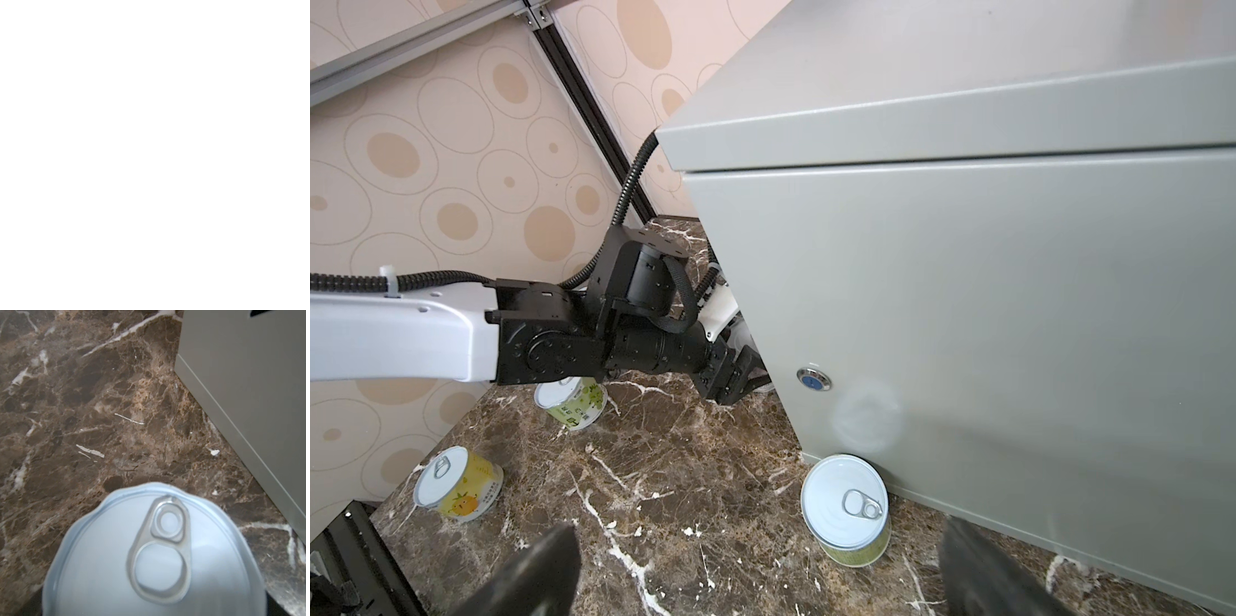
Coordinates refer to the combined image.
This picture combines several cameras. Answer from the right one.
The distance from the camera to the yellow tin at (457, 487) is 47 cm.
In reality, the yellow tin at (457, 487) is 9 cm wide.
